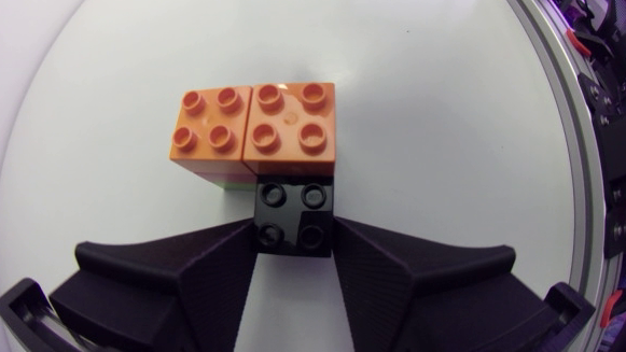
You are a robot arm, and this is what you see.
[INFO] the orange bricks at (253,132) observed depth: 7.8 cm.
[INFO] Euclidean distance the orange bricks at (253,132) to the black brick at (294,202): 3.2 cm.
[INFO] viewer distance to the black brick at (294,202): 9.4 cm.
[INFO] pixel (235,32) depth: 16.8 cm.
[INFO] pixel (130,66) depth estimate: 17.2 cm.
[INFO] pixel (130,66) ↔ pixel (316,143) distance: 22.3 cm.
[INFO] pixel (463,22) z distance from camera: 16.2 cm.
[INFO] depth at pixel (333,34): 16.1 cm.
